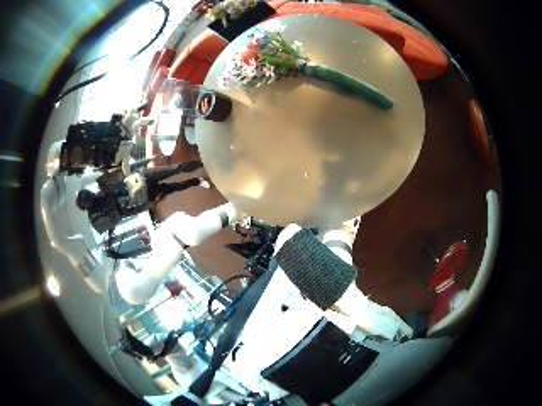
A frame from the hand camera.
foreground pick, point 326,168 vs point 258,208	Point 326,168.
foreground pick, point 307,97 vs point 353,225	Point 307,97.
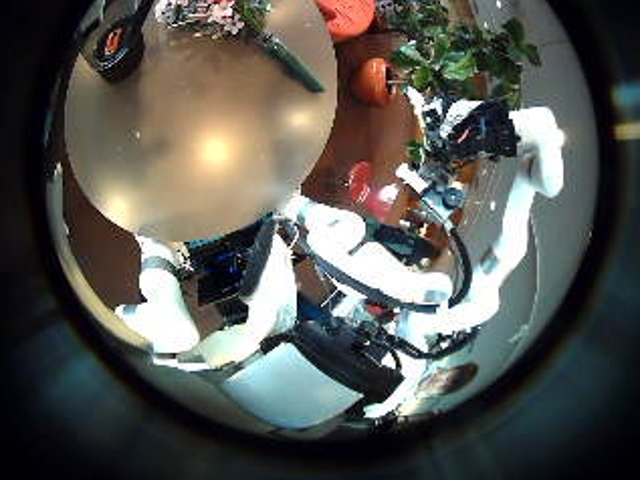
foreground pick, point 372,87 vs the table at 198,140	The table at 198,140.
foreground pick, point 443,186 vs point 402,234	Point 443,186.
